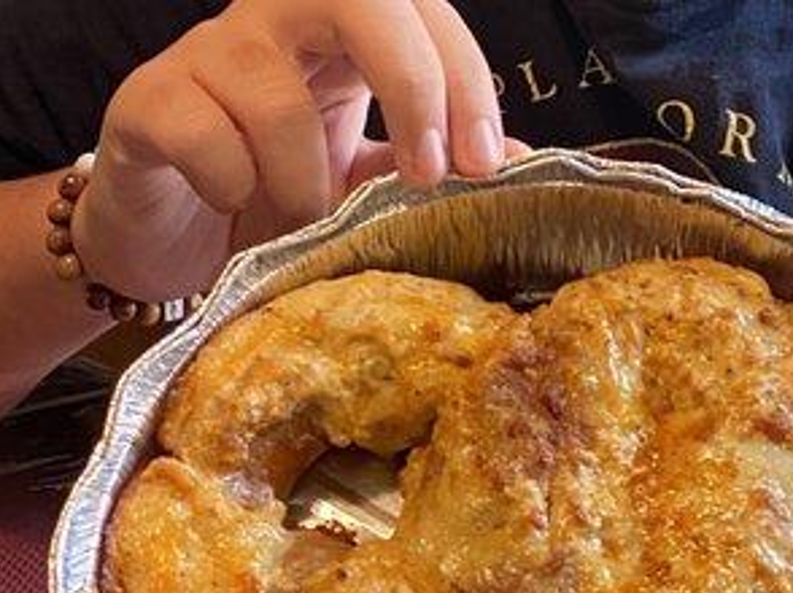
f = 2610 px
Q: Where along the depth axis is the beaded bracelet, counting from the camera? In inches, please.
A: 31.1 in
